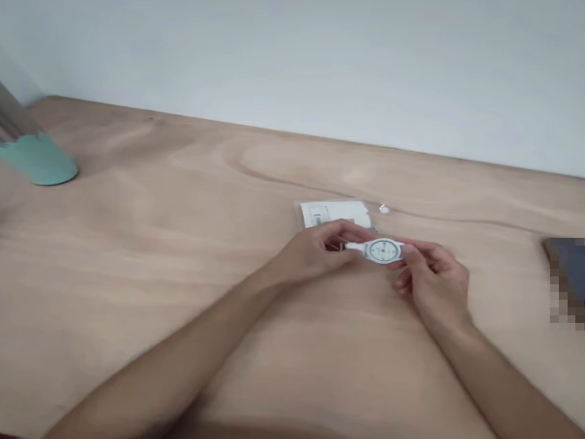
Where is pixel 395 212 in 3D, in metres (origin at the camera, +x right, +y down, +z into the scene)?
(0.157, -0.012, 0.457)

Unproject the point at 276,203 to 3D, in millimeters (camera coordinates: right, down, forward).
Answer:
(-23, -30, 446)

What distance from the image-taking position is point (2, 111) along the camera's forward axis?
0.366 metres

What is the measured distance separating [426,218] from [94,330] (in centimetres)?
45.6

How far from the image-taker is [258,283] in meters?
0.305

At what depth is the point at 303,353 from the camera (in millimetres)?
303

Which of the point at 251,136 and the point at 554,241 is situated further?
the point at 251,136

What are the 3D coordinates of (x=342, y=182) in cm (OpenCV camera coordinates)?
(8.0, -7.7, 49.2)

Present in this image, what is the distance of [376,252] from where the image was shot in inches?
14.13

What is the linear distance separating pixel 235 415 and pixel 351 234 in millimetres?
267

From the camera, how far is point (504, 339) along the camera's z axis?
327 mm

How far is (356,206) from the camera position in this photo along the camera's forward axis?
1.443ft

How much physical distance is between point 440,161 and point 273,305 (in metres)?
0.442

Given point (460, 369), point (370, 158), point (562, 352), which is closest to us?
point (460, 369)

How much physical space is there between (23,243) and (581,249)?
2.389ft

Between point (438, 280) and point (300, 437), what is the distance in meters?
0.229

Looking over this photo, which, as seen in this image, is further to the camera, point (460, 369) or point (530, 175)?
point (530, 175)

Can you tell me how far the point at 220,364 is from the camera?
271 mm

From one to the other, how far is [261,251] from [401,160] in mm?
336

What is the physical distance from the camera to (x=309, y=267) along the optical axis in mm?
313

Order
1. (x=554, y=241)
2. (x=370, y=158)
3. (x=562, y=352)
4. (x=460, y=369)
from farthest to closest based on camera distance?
(x=370, y=158) > (x=554, y=241) > (x=562, y=352) > (x=460, y=369)

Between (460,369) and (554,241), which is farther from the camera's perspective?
(554,241)

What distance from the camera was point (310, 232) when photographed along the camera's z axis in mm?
339
